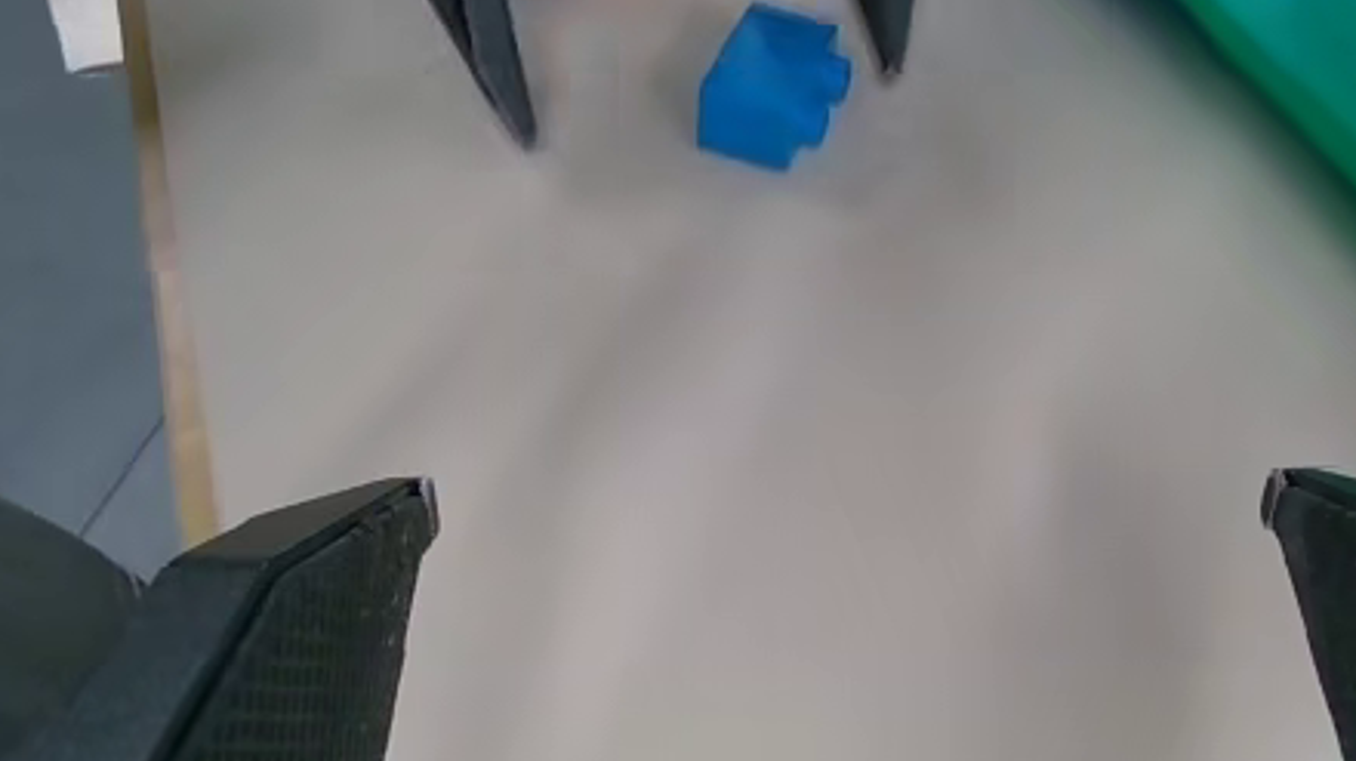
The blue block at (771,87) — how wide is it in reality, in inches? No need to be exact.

1 inch.

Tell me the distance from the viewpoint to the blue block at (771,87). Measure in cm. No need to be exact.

23 centimeters.

